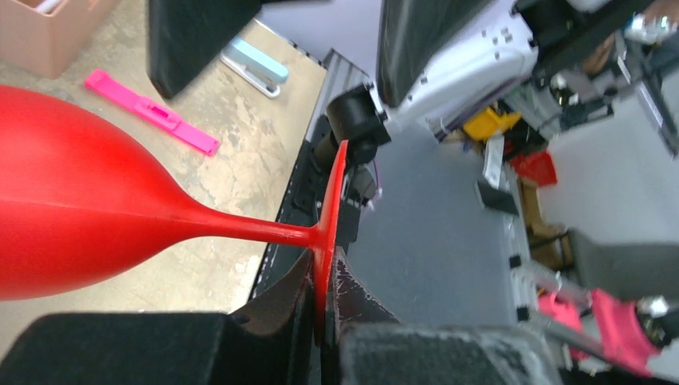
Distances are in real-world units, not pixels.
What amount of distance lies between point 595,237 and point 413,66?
2.844 m

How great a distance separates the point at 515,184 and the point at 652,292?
5.230 ft

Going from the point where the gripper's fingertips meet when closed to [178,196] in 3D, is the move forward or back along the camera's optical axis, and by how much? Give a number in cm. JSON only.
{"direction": "back", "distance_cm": 2.3}

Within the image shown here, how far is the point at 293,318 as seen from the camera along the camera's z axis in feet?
0.250

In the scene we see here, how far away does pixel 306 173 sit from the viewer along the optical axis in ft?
1.709

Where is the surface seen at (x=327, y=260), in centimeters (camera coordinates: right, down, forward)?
(-0.5, 2.0, 10.6)

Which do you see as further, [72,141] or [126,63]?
[126,63]

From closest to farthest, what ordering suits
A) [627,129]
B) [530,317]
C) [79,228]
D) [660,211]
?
[79,228], [530,317], [660,211], [627,129]

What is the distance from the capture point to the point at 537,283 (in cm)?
75.5

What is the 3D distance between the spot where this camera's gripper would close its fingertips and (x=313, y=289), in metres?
0.046

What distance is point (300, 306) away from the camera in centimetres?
8.5

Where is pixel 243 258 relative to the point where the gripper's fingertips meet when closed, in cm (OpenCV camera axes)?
(-11.4, 5.1, 26.7)

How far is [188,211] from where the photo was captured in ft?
0.406

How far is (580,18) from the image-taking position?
0.366 m

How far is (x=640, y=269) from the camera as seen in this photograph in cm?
194.6

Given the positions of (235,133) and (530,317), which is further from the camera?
(530,317)

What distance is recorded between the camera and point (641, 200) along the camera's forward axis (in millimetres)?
2221

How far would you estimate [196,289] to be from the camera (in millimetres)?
370

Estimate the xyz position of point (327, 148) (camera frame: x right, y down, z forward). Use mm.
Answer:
(-25, -68, 499)

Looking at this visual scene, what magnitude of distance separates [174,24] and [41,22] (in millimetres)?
324

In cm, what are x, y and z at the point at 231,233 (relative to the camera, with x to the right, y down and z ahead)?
(-4.2, 1.4, 12.6)

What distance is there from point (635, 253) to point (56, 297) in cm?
262.9

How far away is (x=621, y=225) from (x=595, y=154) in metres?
0.638

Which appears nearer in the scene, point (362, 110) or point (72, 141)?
point (72, 141)

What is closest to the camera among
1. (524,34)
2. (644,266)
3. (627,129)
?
(524,34)

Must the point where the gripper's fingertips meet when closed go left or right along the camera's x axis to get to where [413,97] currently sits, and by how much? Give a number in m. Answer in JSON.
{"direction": "right", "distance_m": 0.091}

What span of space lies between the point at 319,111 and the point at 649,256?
2300 mm
